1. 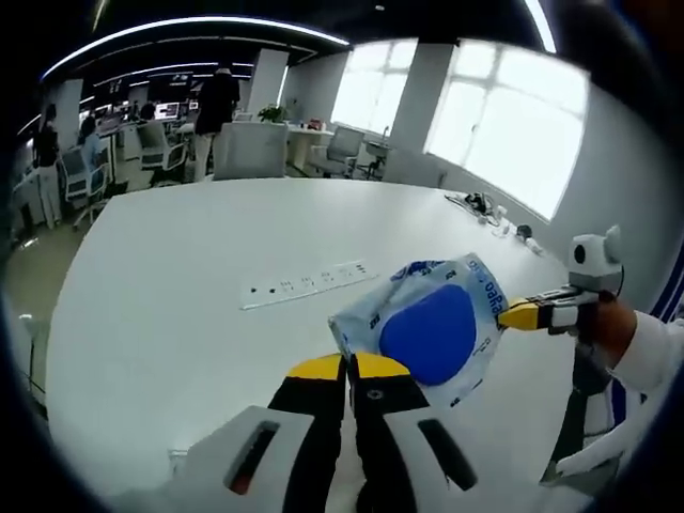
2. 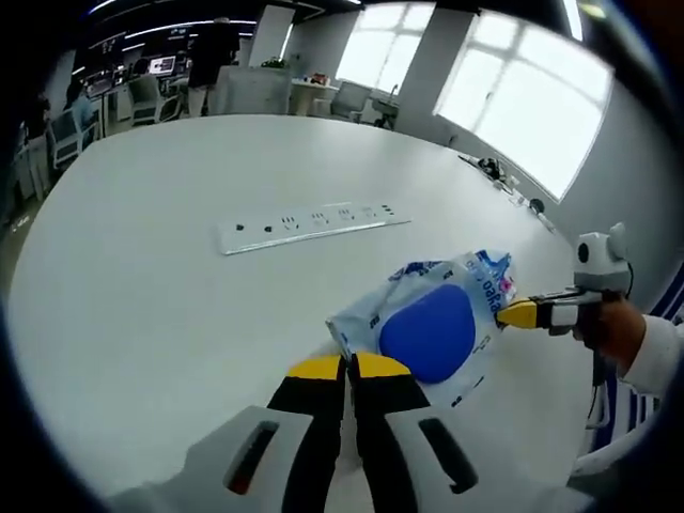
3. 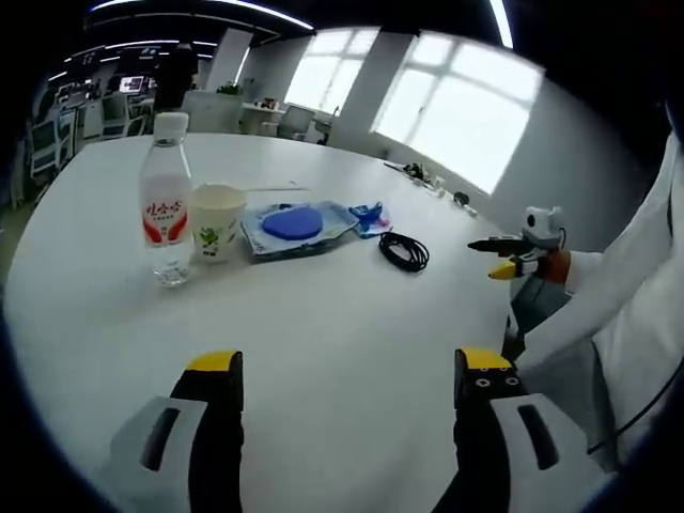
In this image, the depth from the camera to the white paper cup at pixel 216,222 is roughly 0.7 feet.
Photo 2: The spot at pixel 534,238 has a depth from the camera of 2.0 feet.
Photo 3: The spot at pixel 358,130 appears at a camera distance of 8.9 feet.
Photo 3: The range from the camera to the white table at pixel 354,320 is 0.9 feet.
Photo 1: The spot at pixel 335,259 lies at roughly 1.6 feet from the camera.
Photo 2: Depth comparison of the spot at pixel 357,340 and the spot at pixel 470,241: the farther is the spot at pixel 470,241.
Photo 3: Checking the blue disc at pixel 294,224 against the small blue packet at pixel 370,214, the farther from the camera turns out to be the small blue packet.
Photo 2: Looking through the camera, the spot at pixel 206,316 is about 0.5 feet away.
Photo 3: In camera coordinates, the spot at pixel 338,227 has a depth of 1.3 feet.
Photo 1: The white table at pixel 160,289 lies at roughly 0.9 feet from the camera.
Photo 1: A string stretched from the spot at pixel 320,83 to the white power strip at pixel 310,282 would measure 17.6 feet.
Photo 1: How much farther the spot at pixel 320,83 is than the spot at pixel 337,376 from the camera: 12.9 feet.
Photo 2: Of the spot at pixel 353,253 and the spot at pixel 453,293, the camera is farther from the spot at pixel 353,253.
